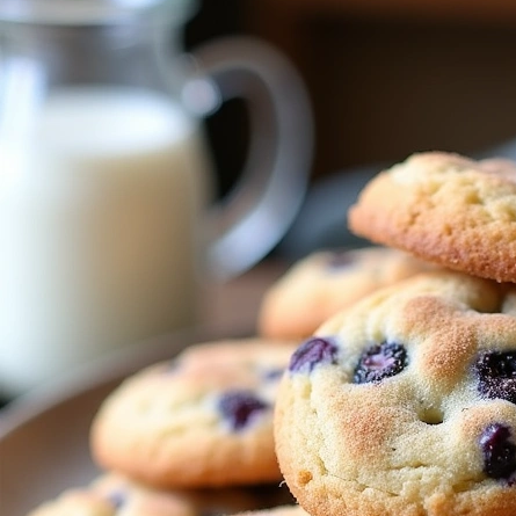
Query: please estimate depth for the jug handle
Measure in inches. Digits only.
Result: 25.7
Query: Estimate the distance from the camera to the point at (130, 295). Measure in inches. Digits only.
Result: 21.7
Query: Is the gap between the camera and the point at (57, 129) smaller than 10 inches?
Result: no
Query: What's the depth to the point at (78, 55), in inches? Digits only.
Result: 21.4
